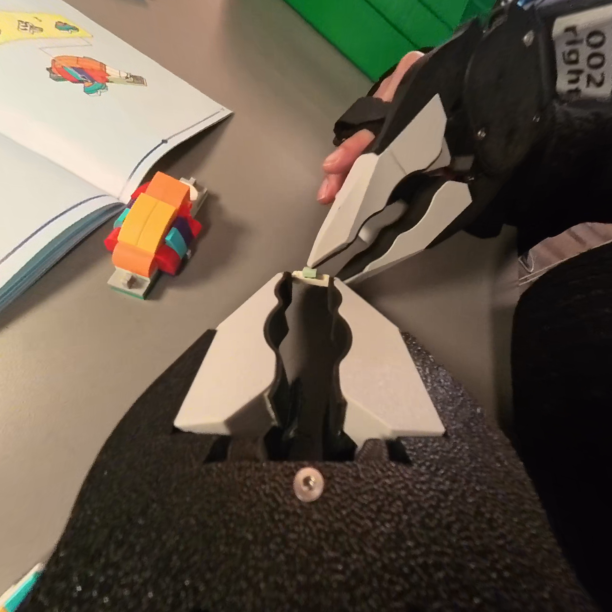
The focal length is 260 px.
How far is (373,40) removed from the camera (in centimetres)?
29.2

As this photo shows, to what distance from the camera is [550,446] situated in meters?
0.155

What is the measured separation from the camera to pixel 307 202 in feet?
0.661

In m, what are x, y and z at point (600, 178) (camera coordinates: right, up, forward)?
(0.243, 0.106, 0.212)

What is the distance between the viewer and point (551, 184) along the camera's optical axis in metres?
0.226

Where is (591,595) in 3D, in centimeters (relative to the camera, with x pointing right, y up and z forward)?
(13.6, -13.7, 12.2)

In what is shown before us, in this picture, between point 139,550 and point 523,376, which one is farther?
point 523,376

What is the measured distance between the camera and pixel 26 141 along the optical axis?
5.37 inches

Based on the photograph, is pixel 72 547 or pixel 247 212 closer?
pixel 72 547

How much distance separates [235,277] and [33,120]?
5.21 inches

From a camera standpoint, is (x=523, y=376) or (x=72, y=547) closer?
(x=72, y=547)

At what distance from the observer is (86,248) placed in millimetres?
131

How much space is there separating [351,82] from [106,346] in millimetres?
367

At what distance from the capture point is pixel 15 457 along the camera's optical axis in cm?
9.5

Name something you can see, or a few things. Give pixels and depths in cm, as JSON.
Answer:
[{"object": "grey table", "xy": [265, 132], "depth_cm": 21.3}, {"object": "open manual", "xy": [83, 132], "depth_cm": 14.2}, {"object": "half-built model", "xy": [152, 228], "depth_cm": 12.0}]

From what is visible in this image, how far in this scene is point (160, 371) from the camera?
122mm

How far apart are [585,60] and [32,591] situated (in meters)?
0.249
